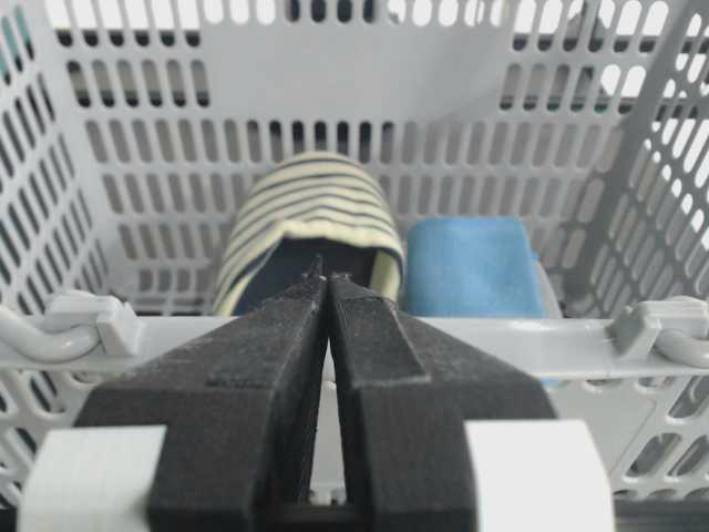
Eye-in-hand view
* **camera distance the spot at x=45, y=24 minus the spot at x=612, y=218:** -8.8 cm
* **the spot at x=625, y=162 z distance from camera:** 53.0 cm
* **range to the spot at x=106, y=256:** 59.1 cm
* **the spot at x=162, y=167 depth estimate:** 54.7 cm
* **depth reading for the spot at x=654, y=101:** 49.0 cm
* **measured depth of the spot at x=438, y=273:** 44.2 cm
